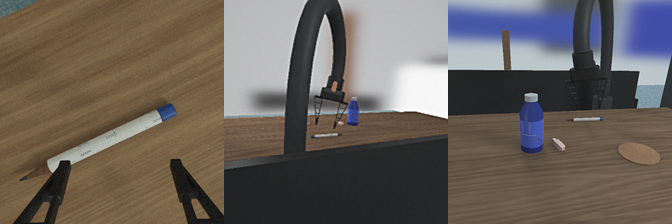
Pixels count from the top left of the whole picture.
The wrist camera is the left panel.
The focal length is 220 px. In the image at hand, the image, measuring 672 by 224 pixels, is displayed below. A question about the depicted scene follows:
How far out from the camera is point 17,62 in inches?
6.01

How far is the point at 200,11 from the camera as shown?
0.158m

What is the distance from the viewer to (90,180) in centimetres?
19.3

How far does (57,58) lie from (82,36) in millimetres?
23

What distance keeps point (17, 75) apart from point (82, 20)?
5.8 cm

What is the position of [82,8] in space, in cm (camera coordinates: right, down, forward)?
(-1.9, -6.7, 14.7)

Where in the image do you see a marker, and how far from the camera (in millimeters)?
(105, 140), 171 millimeters

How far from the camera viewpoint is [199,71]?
0.174m

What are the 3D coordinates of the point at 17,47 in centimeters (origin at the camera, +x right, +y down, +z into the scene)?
(-6.1, -4.2, 15.0)

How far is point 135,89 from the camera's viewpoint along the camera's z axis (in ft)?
0.562

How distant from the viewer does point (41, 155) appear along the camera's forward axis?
7.03 inches

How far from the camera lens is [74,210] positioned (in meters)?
0.202

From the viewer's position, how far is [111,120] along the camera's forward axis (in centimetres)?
17.7

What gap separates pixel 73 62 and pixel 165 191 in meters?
0.147

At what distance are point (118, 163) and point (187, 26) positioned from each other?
12.2cm
